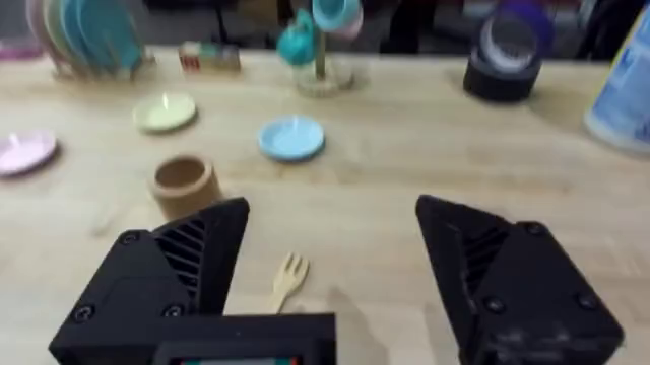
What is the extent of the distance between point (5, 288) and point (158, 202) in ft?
0.476

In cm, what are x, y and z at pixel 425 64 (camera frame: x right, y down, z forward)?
(15.6, -18.4, 60.6)

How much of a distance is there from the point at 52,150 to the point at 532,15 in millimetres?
598

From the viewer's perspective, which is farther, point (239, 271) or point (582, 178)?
point (582, 178)

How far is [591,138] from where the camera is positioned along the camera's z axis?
1.513ft

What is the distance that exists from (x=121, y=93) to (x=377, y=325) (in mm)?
488

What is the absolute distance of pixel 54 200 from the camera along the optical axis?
1.283 ft

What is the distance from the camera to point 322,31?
1.674ft

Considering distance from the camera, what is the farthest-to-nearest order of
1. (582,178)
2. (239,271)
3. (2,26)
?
(2,26) > (582,178) > (239,271)

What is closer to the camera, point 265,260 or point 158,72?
point 265,260

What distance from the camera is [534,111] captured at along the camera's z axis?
0.508 metres

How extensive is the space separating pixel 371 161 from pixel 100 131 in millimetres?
350

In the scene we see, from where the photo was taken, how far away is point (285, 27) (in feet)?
9.235

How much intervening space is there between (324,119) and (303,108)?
0.038 meters

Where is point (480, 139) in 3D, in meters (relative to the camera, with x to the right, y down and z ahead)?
(0.188, -0.047, 0.461)

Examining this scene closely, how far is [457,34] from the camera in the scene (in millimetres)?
2590

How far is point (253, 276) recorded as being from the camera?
0.325 m

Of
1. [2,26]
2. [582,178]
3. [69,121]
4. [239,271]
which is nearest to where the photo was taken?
[239,271]

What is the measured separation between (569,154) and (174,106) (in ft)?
1.664

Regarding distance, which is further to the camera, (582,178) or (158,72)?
(158,72)

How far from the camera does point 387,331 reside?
28.9 cm

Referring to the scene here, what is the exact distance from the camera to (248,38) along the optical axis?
2536 millimetres

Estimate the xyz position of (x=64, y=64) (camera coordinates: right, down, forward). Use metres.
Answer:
(-0.393, -0.167, 0.550)
